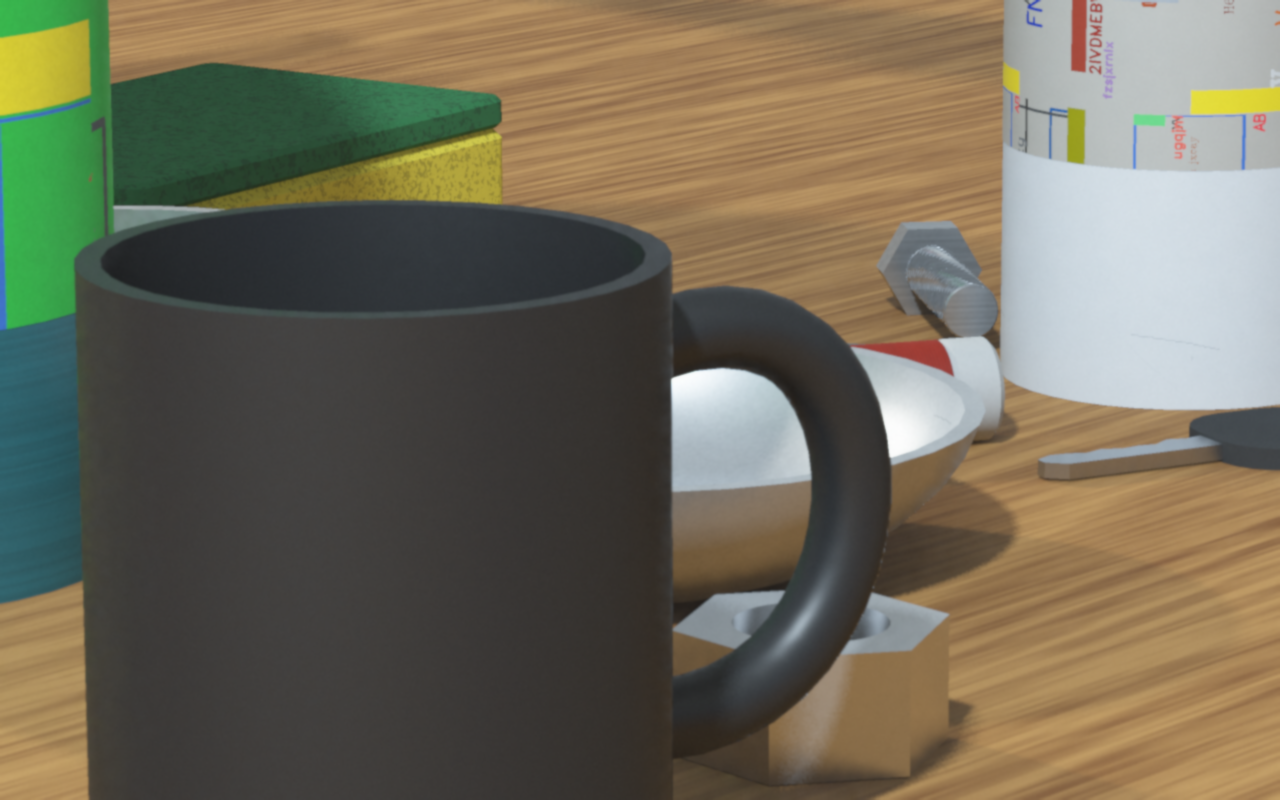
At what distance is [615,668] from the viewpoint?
615 millimetres

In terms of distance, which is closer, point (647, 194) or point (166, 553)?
point (166, 553)

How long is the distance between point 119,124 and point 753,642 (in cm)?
36.7

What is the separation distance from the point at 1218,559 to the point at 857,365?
162 mm

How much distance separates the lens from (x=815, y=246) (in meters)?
1.04

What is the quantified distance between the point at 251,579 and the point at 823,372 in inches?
3.45

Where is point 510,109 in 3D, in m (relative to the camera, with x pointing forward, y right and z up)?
(1.187, -0.028, 0.063)

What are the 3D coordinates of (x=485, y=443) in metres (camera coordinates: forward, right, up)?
(0.598, -0.017, -0.005)

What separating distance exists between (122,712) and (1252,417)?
1.016 ft

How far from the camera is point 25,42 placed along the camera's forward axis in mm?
772

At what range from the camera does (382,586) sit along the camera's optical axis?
599mm

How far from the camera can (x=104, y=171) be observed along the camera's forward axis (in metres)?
0.80

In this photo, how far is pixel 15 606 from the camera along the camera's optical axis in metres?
0.78

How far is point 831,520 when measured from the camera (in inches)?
26.11

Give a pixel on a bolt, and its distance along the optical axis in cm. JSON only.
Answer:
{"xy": [938, 277], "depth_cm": 95.3}

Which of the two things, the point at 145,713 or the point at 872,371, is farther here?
the point at 872,371

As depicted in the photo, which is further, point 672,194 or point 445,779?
point 672,194

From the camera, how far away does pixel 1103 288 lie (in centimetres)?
90.3
